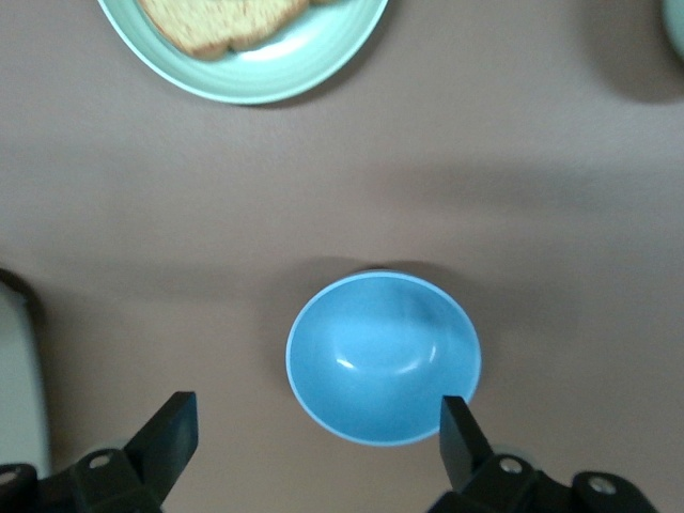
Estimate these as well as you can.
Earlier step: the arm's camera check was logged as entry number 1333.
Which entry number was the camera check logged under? The camera check was logged as entry number 1333.
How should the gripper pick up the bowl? Gently pinch it by the rim
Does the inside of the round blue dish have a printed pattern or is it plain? It is plain, with just a few shiny light reflections.
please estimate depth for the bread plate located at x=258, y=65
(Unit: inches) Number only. 11.2
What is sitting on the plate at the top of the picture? Sliced bread
